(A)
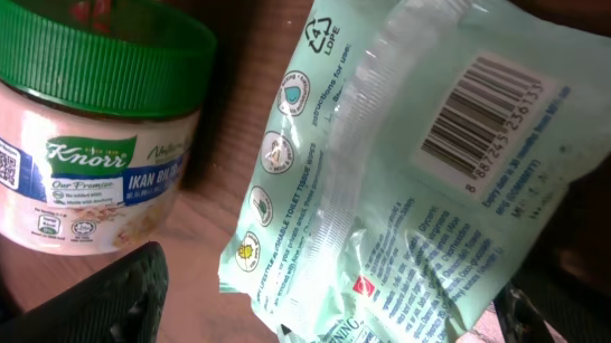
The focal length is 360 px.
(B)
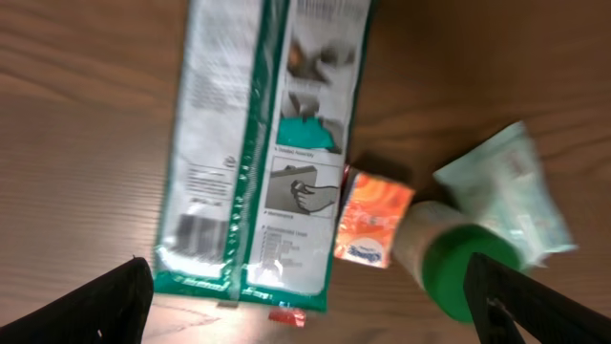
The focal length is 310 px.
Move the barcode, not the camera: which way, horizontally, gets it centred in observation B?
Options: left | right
right
